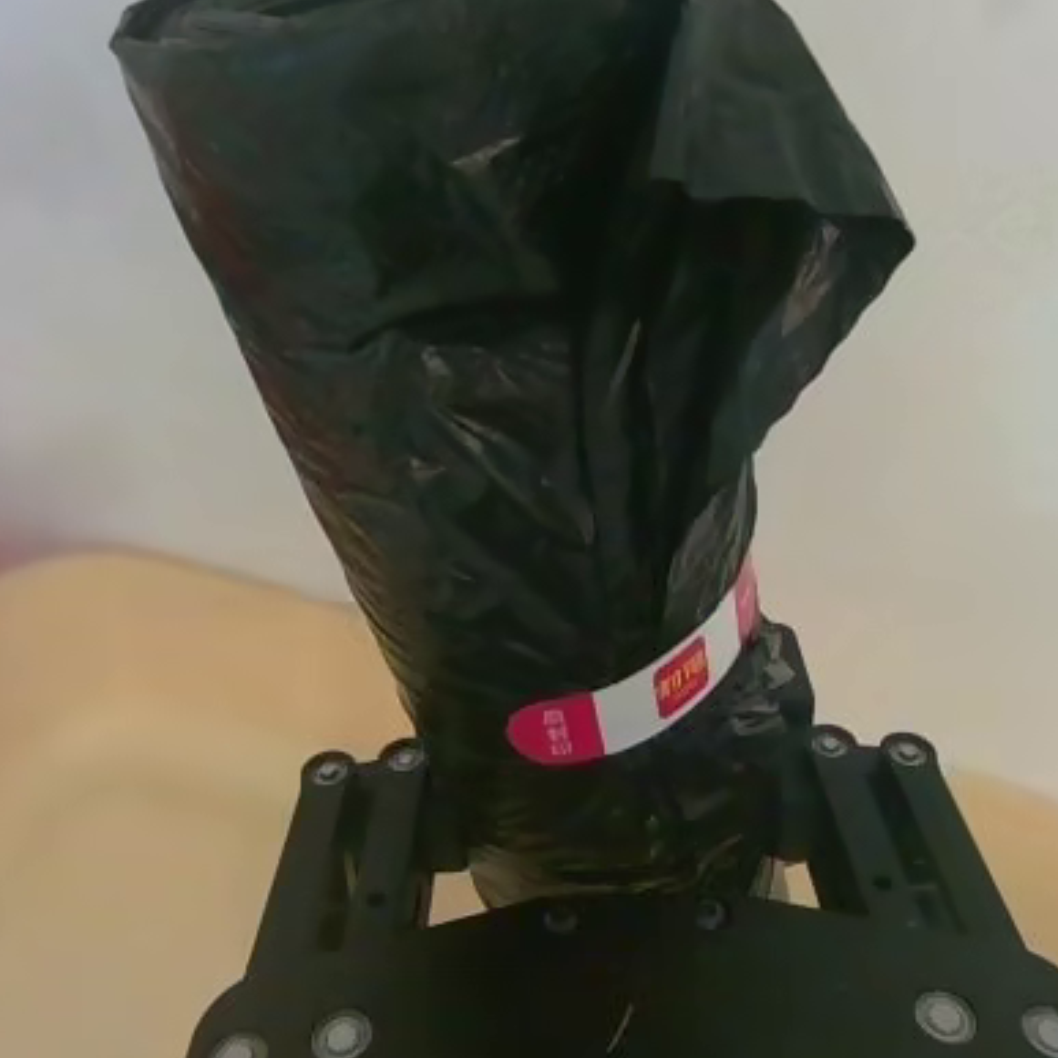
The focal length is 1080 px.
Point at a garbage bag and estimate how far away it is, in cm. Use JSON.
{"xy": [537, 209], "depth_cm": 8.8}
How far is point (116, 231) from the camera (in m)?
0.260
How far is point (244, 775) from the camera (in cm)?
34.7
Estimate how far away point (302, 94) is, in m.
0.081
